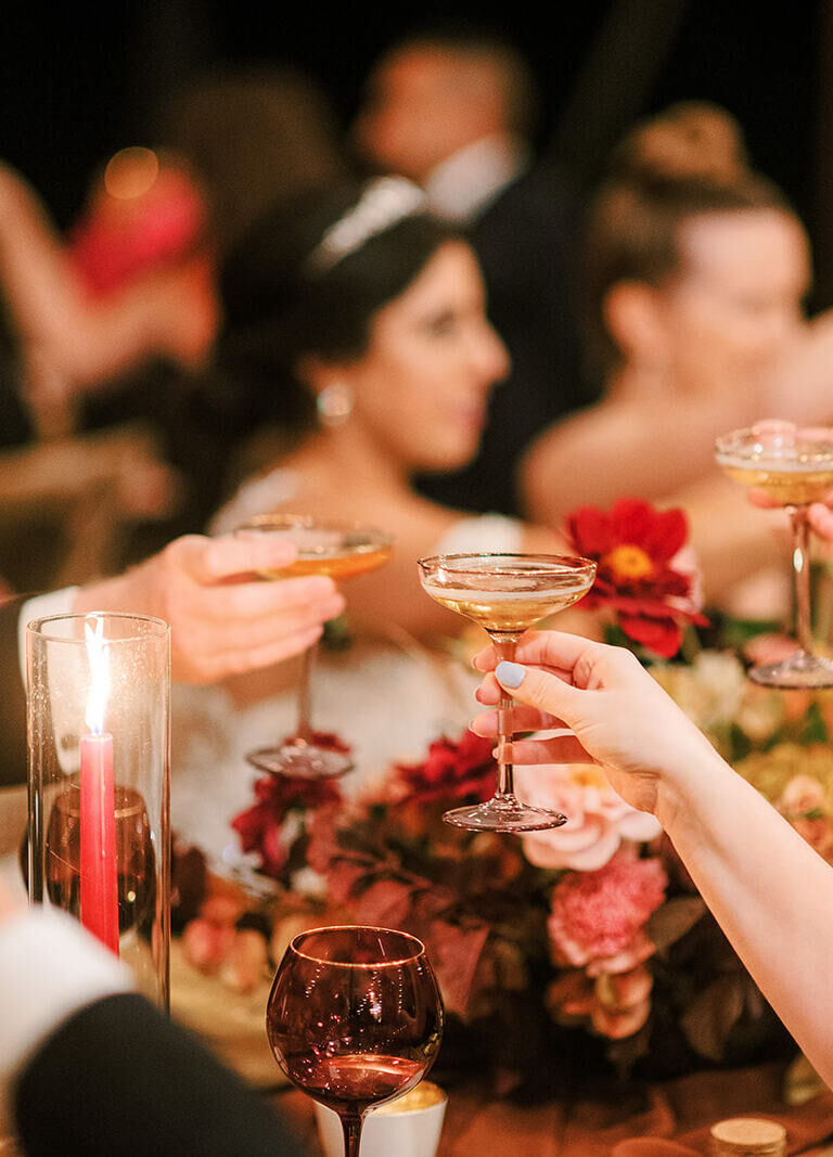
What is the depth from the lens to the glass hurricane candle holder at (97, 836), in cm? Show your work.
Edge pixels: (144, 615), (144, 993)
True size across the line of sight: about 19.9 cm
Apparent size = 993 - 615 = 378 px
Focal length: about 2760 px
Depth = focal length * true size / apparent size = 2760 * 19.9 / 378 = 145.3 cm
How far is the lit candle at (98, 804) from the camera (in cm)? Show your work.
Edge pixels: (98, 614), (98, 940)
True size across the line of sight: about 16.9 cm
Apparent size = 940 - 614 = 326 px
Depth = focal length * true size / apparent size = 2760 * 16.9 / 326 = 143.1 cm
